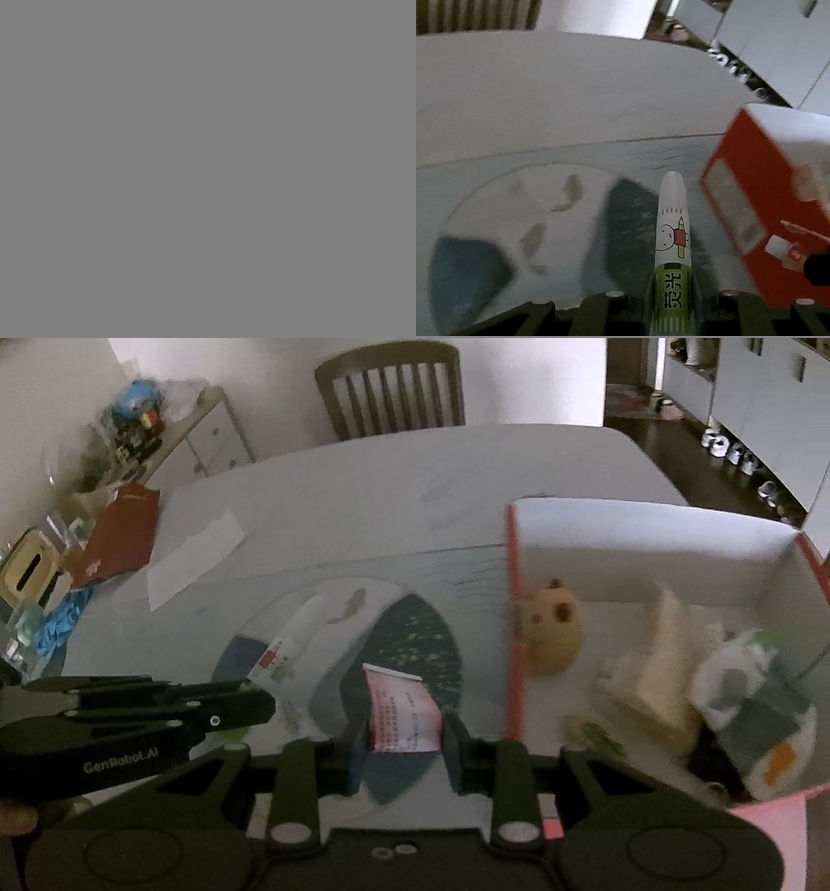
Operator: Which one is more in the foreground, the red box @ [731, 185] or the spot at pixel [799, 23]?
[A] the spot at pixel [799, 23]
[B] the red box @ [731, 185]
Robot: B
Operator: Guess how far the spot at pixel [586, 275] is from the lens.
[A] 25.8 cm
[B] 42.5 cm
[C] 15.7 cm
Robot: A
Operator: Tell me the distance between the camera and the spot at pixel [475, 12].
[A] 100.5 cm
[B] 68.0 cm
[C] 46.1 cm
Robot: A
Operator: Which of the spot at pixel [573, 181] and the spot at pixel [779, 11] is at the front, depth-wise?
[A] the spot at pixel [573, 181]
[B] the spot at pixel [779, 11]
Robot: A
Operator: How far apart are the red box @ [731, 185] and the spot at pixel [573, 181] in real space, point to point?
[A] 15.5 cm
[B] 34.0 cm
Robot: A
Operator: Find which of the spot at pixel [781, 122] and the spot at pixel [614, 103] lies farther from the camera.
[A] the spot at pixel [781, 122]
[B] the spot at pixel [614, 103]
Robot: B
